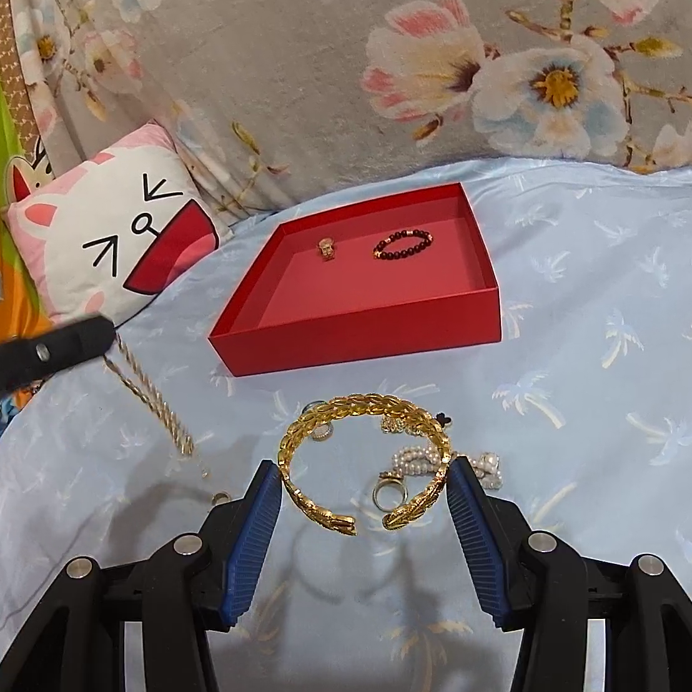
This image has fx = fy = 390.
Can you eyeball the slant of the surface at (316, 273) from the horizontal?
3 deg

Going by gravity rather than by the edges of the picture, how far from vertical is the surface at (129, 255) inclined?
19 deg

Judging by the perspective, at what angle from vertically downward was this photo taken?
54 deg

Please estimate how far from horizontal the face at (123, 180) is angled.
51 deg

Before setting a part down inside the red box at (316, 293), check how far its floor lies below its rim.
0.05 m

